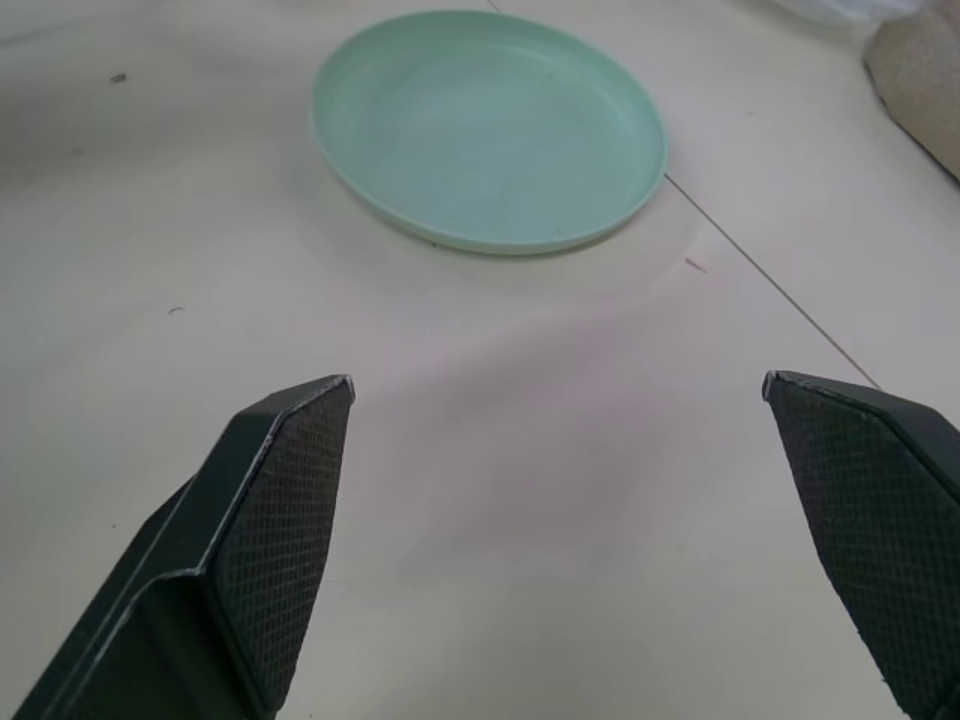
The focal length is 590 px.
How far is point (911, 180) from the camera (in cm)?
38.8
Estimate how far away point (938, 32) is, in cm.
38.8
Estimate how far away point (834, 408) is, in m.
0.082
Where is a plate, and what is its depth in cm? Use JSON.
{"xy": [491, 134], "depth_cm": 34.9}
